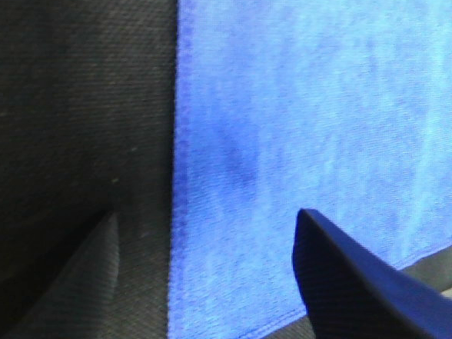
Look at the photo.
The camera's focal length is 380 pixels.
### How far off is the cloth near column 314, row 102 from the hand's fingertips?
7.6 cm

